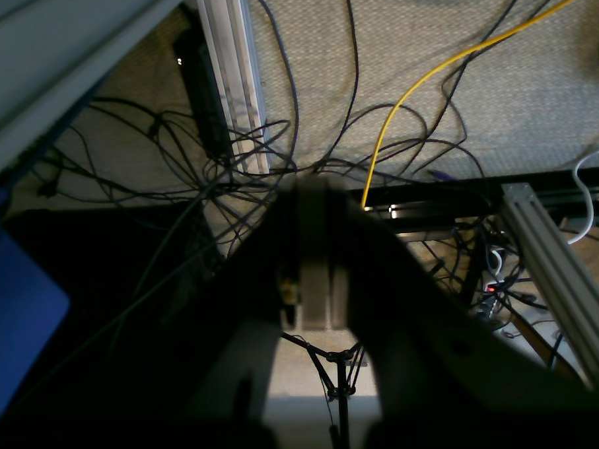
how far the point at column 418, row 46 from the aluminium rail at column 566, row 299
Measure in inches. Roughly is fine. Leave out the unit.

19

distance camera the aluminium rail at column 566, row 299
Measure in inches. Roughly is fine. Leave out the unit.

22

What's the camera's distance to the point at column 590, row 152, in inches? Roughly is fine. Leave out the unit.

27

